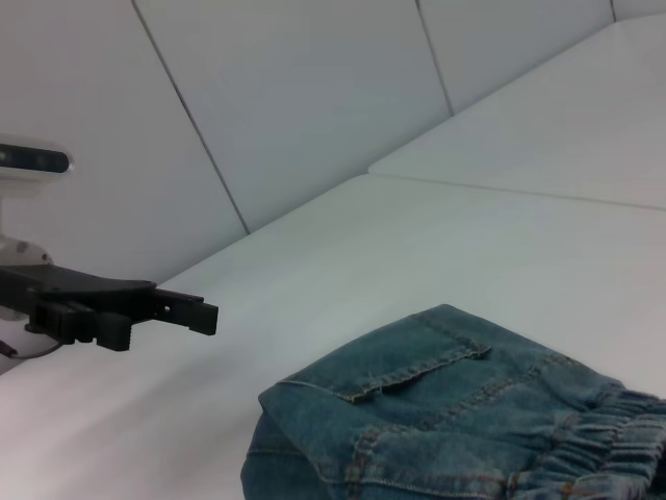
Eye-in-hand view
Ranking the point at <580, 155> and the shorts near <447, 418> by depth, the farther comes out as the point at <580, 155>.
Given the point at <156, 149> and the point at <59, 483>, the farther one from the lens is the point at <156, 149>.
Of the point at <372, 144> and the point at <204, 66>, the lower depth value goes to the point at <204, 66>.
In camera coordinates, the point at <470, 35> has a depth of 98 cm.
